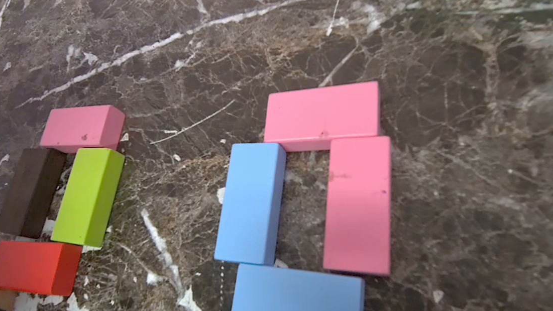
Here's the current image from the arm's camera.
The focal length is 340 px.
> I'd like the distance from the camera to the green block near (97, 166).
22.4 centimetres
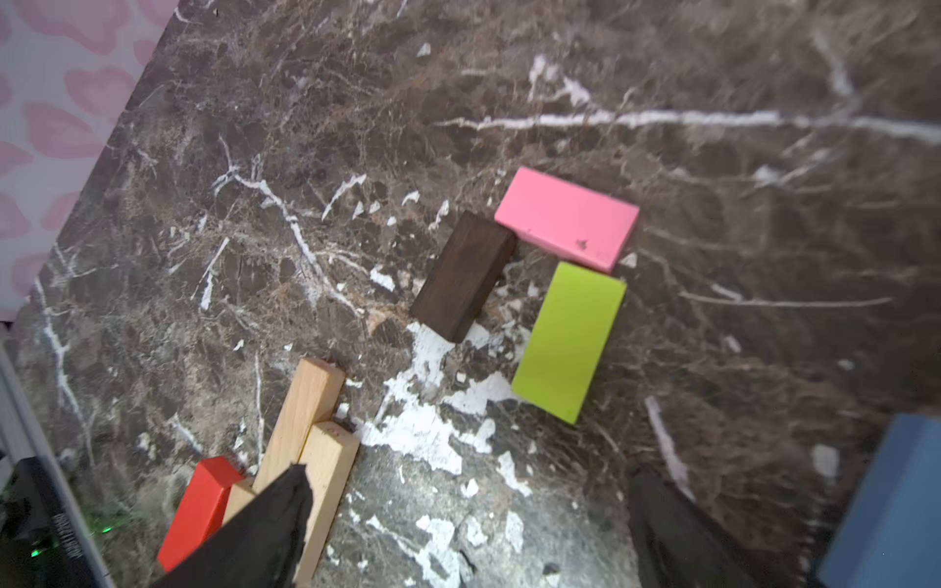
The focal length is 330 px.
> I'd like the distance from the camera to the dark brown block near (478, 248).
16.6 centimetres
